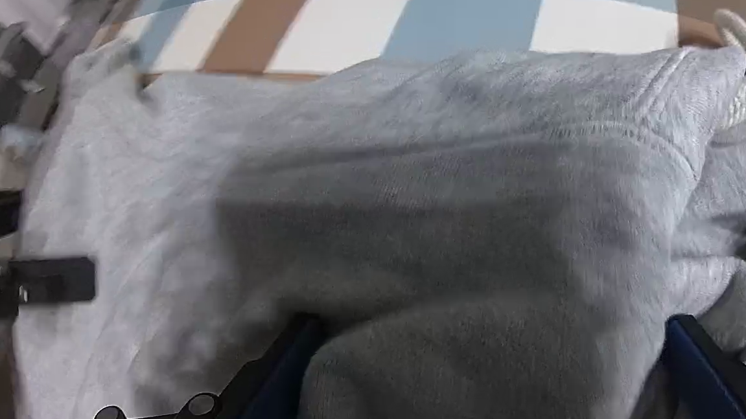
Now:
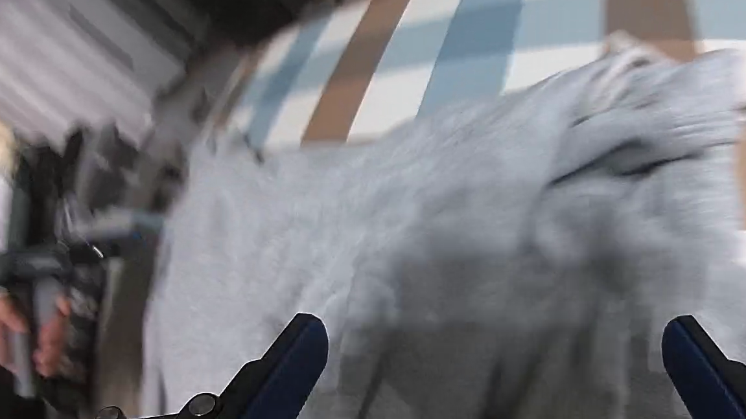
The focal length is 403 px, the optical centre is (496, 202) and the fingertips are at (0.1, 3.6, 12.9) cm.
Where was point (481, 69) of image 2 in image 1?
[497, 2]
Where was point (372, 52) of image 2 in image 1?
out of view
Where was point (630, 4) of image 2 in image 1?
out of view
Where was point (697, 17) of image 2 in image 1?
out of view
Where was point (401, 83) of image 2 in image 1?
[363, 0]
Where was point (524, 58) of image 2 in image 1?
[562, 2]
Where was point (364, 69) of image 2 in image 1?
out of view
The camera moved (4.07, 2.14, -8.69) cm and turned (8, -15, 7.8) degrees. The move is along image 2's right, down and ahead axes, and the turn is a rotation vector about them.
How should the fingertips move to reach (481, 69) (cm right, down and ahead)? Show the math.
Same point in image 1: (497, 2)
Lens distortion: large, but it has little effect on this depth
With the camera's turn undone = (497, 2) rotated by (-8, 15, -7.8) degrees = (579, 58)
Shift in x = 579 - 481 = 98 px
Pixels from centre = 579 - 496 = 83 px
Depth = (focal length × move right - pixels from centre × move ahead) / shift = (403 × 4.07 - 83 × (-8.69)) / 98 = (1640.21 - (-721.27)) / 98 = 2361.48 / 98 = 24.1 cm
Right of the camera ≈ -1.0 cm
Down from the camera ≈ -8.3 cm
From the fingertips = (right, down, depth) - fingertips = (-1.0, -8.3, 24.1) - (0.1, 3.6, 12.9) = (-1.1, -11.9, 11.2) cm
Is that point where the fingertips would close? no
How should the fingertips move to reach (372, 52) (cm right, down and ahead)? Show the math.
Same point in image 1: out of view, so can't triangulate
Depth ≈ 30.8 cm
Right of the camera ≈ -10.4 cm
Down from the camera ≈ -12.5 cm
From the fingertips = (right, down, depth) - fingertips = (-10.4, -12.5, 30.8) - (0.1, 3.6, 12.9) = (-10.5, -16.1, 17.9) cm
Is that point where the fingertips would close? no
